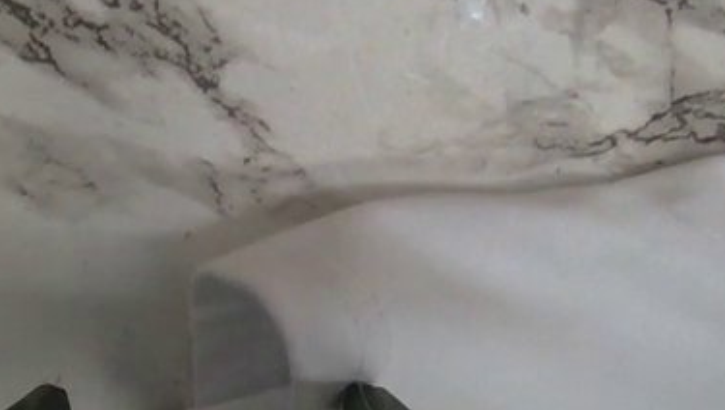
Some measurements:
Question: If I'm looking through this camera, how far away is the point at (631, 45)?
A. 19 cm B. 32 cm
Answer: A

Question: Give me the direct distance from the point at (225, 289) to the point at (366, 0).
A. 4 cm B. 6 cm C. 10 cm D. 2 cm
Answer: B

Question: In terms of distance to the camera, which is greater: the point at (186, 217) or the point at (590, 35)?
A. the point at (186, 217) B. the point at (590, 35)
Answer: B

Question: Along the viewing direction, how far away is the point at (68, 180)?
A. 9 cm B. 24 cm C. 15 cm D. 6 cm
Answer: C

Question: Say how far the point at (590, 35) is from the point at (99, 378).
A. 12 cm B. 6 cm
Answer: A

